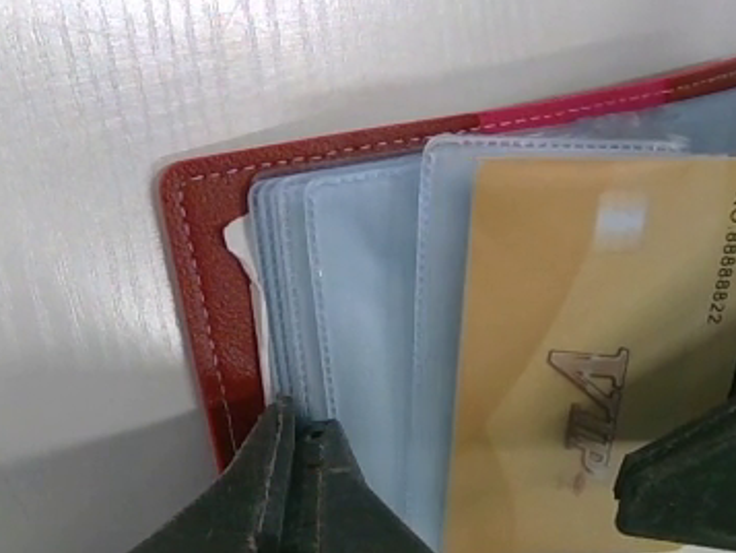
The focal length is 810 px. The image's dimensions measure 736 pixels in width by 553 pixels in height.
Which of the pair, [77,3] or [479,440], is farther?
[479,440]

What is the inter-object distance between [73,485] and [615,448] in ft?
0.32

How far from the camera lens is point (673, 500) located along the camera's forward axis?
12.9 centimetres

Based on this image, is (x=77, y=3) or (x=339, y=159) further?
(x=339, y=159)

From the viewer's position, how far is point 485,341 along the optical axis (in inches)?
5.70

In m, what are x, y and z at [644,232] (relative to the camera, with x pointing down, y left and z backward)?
(-0.007, -0.046, -0.137)

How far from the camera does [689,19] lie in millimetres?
197

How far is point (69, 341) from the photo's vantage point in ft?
0.42

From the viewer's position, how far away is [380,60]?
0.15 meters

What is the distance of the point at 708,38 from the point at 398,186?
0.11m

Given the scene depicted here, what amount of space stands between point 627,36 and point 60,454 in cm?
14.9

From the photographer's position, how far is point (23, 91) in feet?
0.40

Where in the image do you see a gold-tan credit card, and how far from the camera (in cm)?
[588, 358], 14.6 cm

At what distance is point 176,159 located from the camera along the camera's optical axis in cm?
13.4

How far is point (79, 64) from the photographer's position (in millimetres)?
124

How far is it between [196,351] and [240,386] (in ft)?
0.03

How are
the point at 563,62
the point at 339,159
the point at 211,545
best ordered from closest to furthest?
the point at 211,545 → the point at 339,159 → the point at 563,62

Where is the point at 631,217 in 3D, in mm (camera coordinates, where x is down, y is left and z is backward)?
(-10, -44, -136)
